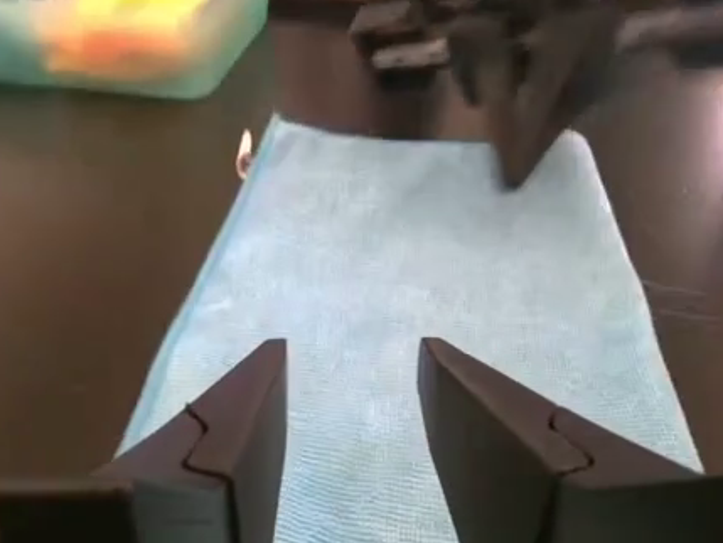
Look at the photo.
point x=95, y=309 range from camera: 24 cm
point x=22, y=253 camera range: 26 cm
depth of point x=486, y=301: 26 cm
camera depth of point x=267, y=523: 8 cm
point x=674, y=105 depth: 41 cm
